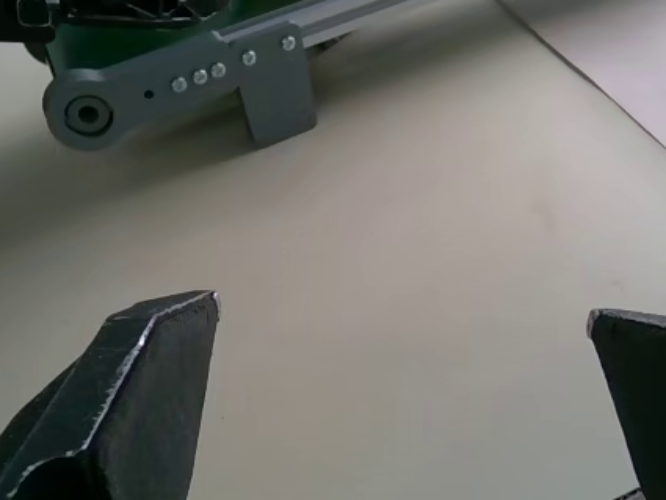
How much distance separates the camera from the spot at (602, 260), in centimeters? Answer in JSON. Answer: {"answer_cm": 26.0}
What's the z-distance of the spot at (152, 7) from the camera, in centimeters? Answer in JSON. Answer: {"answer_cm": 27.7}
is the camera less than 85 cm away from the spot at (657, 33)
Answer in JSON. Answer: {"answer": true}
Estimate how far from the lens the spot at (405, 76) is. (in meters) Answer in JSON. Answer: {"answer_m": 0.381}
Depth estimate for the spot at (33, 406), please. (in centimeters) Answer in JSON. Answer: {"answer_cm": 6.4}
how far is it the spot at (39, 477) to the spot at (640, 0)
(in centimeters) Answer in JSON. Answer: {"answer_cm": 45.2}
